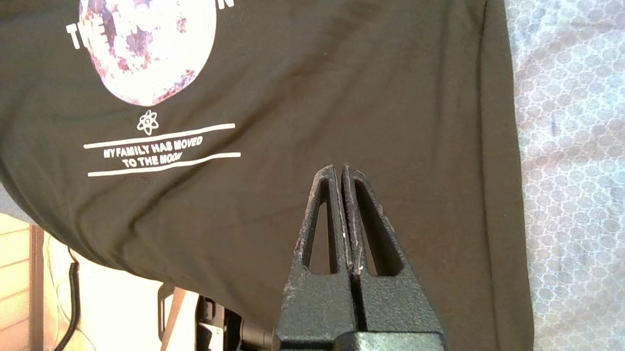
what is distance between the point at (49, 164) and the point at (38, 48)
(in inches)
about 4.3 in

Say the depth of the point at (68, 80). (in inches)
about 11.0 in

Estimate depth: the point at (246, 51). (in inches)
about 8.7 in

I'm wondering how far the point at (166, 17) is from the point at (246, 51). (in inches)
about 3.0 in

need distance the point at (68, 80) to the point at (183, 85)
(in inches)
about 5.0 in

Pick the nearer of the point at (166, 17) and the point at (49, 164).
the point at (166, 17)

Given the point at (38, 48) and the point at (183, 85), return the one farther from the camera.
the point at (38, 48)

